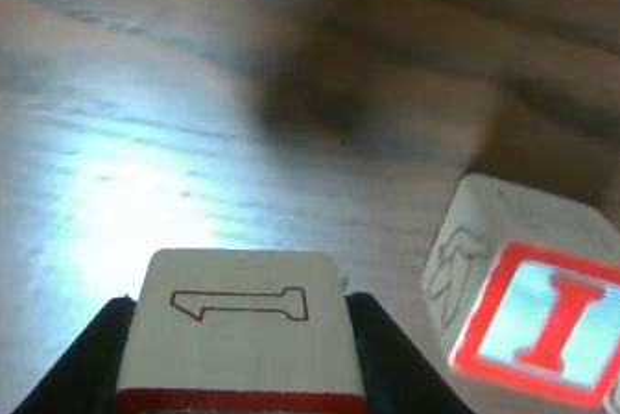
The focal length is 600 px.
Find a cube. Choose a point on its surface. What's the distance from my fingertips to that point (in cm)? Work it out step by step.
Where the fingertips would meet: pixel (227, 345), depth ≈ 9.5 cm
Cube: pixel (543, 291), depth ≈ 10.5 cm
Forward = object depth − fingertip depth = 10.5 − 9.5 = 1.0 cm
Right of the fingertips ≈ 5.6 cm
Down from the fingertips ≈ -0.5 cm
Total distance = √(forward² + right² + down²) = √(1.0² + 5.6² + (-0.5)²) = 5.7 cm
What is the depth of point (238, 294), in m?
0.085
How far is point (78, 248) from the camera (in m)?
0.150
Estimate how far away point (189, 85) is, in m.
0.134
